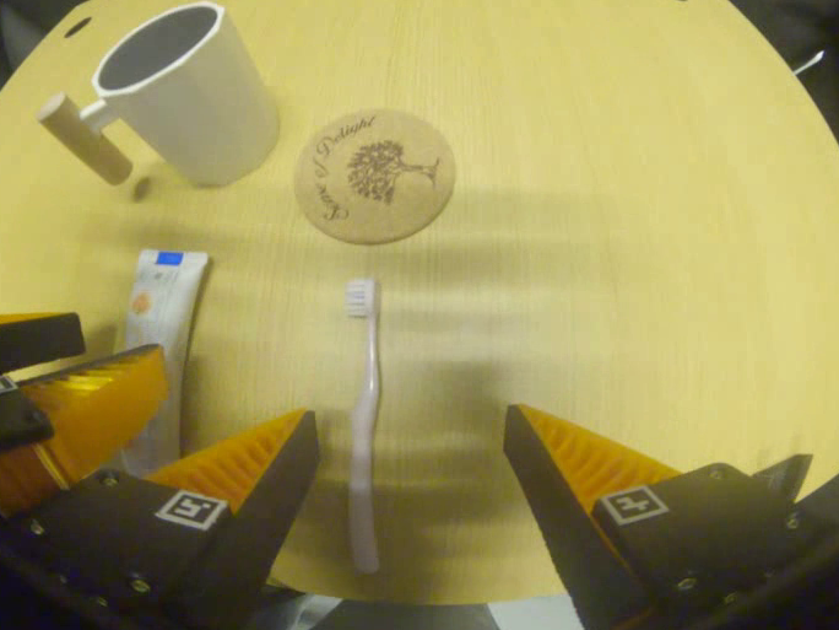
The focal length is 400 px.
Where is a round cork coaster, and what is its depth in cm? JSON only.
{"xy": [378, 163], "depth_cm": 24.6}
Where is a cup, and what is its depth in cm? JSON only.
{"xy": [176, 81], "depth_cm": 15.3}
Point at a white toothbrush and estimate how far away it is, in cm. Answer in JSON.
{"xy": [361, 286], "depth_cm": 22.3}
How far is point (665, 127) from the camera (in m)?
0.236
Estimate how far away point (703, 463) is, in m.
0.172
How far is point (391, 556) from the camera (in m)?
0.176
